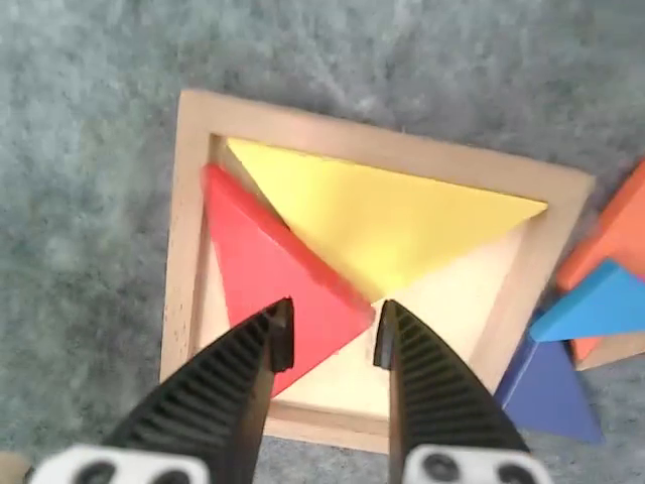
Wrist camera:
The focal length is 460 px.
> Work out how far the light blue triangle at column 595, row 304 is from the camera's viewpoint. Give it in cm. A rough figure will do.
~15 cm
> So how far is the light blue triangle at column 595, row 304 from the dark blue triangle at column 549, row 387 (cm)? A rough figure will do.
~4 cm
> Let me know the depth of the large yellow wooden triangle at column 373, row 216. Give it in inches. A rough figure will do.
~6 in
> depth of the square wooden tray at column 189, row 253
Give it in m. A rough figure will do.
~0.15 m
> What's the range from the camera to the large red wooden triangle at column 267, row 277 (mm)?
~152 mm
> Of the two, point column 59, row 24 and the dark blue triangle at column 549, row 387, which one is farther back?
the dark blue triangle at column 549, row 387
